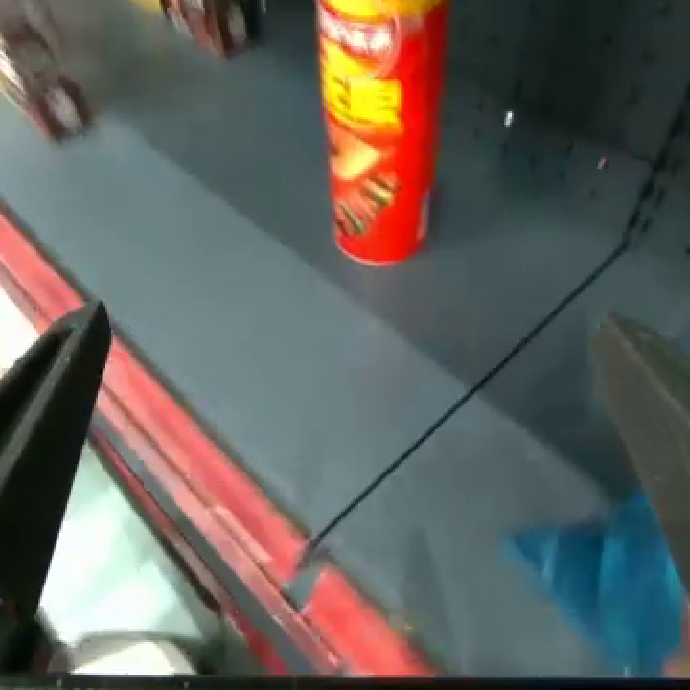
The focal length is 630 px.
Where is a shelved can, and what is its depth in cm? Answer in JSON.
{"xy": [382, 35], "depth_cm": 32.0}
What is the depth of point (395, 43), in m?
0.325
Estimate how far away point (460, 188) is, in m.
0.472
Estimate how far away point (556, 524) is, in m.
0.323
